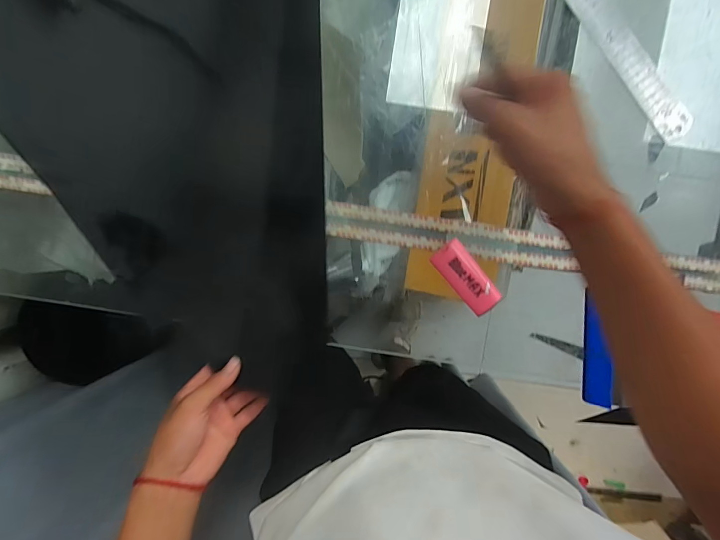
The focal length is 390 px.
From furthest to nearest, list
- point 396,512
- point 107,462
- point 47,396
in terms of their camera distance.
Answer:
point 47,396, point 107,462, point 396,512

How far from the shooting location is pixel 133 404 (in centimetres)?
88.9

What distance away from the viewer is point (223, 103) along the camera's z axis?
4.946 ft

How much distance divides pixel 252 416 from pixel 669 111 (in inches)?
23.53

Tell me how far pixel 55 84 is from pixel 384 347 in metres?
1.146

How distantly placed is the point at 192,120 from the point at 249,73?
0.961ft

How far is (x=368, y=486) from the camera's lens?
0.993 ft

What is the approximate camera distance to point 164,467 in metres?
0.373

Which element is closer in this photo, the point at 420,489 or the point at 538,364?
the point at 420,489

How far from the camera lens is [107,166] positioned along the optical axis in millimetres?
1186

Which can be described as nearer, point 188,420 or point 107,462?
point 188,420

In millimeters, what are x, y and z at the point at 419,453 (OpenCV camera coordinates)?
(50, 156, 331)

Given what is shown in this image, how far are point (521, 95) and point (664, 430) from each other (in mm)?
276

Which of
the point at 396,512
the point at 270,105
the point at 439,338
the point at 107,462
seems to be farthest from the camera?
the point at 270,105

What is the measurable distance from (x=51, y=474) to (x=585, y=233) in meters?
0.884

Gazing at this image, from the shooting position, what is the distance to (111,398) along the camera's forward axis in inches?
35.03

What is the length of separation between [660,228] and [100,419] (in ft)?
5.737

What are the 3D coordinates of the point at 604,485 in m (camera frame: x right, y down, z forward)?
(0.862, 0.762, 1.378)

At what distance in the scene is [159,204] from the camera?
136.0 centimetres

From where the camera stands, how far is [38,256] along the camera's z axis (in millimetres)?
867

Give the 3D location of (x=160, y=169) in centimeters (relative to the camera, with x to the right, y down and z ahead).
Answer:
(-68.4, -34.5, 133.4)

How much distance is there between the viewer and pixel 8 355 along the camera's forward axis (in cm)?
106.2

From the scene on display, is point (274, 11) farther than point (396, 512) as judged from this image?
Yes
